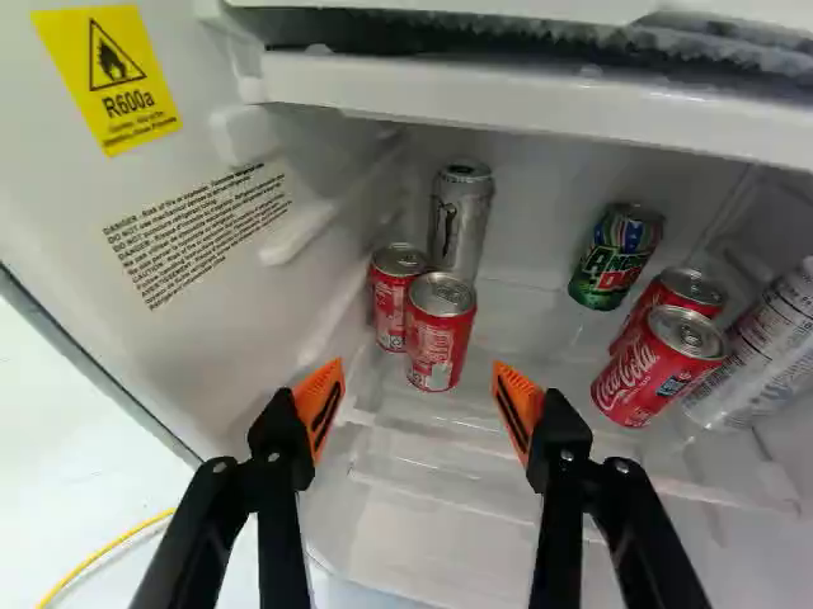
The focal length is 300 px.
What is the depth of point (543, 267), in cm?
42.6
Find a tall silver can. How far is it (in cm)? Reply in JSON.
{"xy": [460, 222], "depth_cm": 31.0}
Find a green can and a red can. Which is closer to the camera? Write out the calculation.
Green can: at (614, 259), depth ≈ 34.1 cm
Red can: at (438, 333), depth ≈ 24.1 cm
Comparison: 24.1 < 34.1
Answer: red can
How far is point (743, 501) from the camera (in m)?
0.231
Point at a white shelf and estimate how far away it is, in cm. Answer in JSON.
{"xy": [532, 103], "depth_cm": 10.4}
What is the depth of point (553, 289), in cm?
44.0
